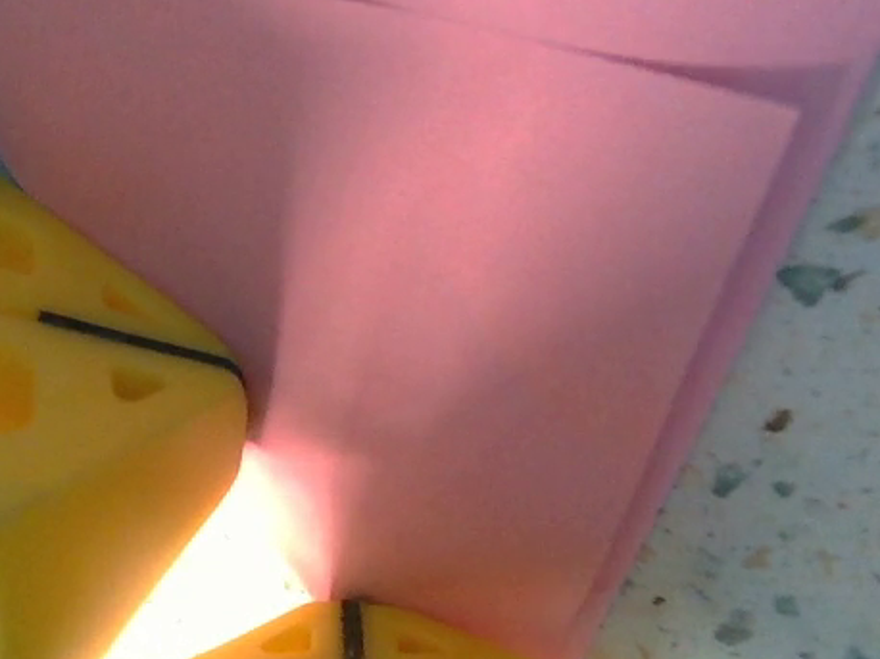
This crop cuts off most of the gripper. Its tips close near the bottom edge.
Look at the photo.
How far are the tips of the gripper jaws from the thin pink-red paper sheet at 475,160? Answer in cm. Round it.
6 cm
